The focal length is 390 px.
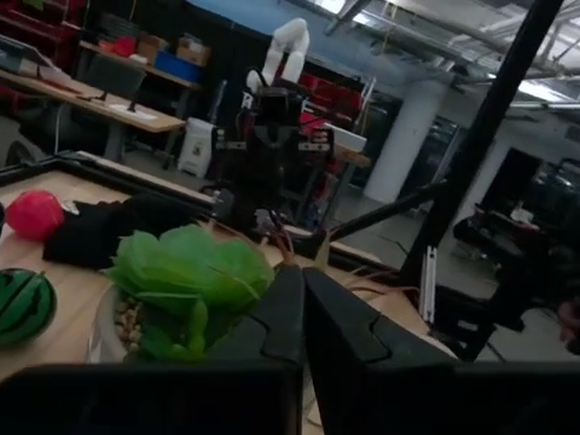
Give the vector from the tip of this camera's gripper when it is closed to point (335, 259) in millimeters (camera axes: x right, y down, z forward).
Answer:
(87, 64, 691)

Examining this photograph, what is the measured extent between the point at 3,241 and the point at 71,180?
0.954ft

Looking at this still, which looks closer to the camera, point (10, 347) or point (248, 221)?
point (10, 347)

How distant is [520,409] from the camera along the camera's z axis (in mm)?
36

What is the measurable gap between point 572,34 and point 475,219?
177.31 inches

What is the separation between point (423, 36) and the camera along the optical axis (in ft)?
16.469

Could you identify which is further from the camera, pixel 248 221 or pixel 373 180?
pixel 373 180

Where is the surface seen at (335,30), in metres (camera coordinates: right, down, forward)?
(0.592, -2.472, 5.227)

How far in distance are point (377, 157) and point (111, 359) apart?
5.746 meters

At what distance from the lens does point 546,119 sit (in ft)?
17.357

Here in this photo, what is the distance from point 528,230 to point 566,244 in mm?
74

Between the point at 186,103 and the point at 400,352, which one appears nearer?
the point at 400,352

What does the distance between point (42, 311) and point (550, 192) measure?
604.7cm

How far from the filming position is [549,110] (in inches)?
207.48

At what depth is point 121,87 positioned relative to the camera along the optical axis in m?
2.774

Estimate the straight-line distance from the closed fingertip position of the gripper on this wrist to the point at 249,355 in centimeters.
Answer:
5.1

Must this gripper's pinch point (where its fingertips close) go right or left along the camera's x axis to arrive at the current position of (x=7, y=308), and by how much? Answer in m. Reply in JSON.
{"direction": "left", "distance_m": 0.214}

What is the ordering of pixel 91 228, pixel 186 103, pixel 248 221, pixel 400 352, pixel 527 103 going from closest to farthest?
pixel 400 352
pixel 91 228
pixel 248 221
pixel 186 103
pixel 527 103

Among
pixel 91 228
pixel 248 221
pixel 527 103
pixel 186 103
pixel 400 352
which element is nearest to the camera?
pixel 400 352

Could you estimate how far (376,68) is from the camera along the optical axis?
5398 millimetres

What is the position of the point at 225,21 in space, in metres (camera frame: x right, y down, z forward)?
(-0.803, -2.422, 4.791)

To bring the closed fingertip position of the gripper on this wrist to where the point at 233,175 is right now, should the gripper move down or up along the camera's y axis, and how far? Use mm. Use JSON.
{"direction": "up", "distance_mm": 100}

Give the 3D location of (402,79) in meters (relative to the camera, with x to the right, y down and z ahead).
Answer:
(1.543, -1.902, 5.477)

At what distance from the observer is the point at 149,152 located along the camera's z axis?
5006 millimetres

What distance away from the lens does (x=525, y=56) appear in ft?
2.236

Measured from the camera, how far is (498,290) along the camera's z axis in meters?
0.862

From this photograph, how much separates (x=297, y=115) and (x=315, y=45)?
5059 mm
